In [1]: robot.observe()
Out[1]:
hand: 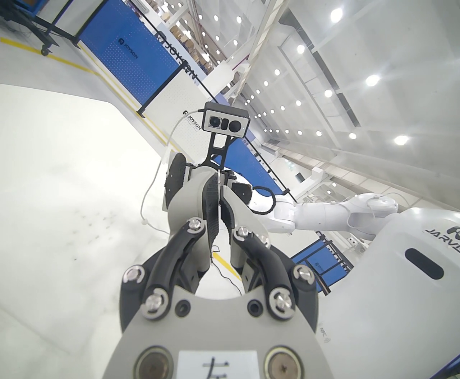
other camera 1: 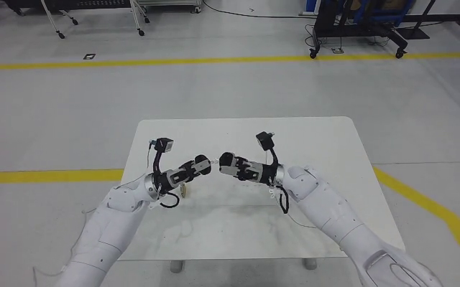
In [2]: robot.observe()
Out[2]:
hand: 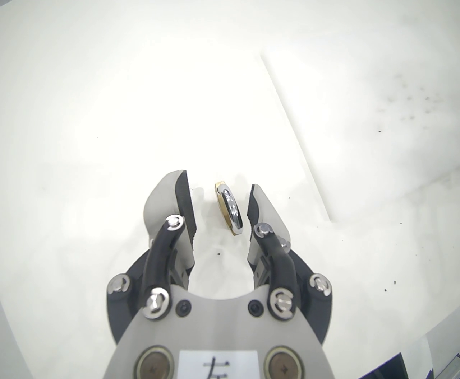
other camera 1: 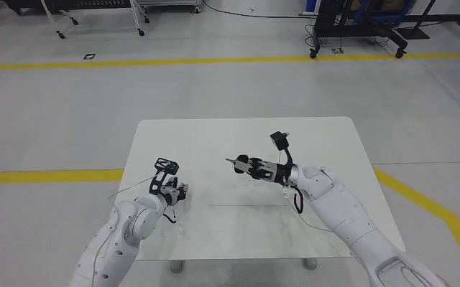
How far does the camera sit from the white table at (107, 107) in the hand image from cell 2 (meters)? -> 0.17
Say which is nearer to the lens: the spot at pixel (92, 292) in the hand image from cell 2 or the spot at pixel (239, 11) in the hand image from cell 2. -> spot at pixel (92, 292) in the hand image from cell 2
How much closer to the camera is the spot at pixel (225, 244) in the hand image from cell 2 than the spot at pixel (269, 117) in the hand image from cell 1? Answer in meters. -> 6.40
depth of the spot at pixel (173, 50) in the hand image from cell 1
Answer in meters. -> 2.73
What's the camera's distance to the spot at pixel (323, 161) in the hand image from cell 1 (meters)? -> 6.09
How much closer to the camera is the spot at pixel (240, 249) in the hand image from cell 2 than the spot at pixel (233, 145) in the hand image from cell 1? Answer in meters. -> 3.01
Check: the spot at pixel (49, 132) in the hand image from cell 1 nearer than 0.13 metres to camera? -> No
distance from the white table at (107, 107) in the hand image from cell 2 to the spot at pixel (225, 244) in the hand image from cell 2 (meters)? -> 0.19
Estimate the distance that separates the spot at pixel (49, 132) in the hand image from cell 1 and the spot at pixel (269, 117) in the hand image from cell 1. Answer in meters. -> 7.13
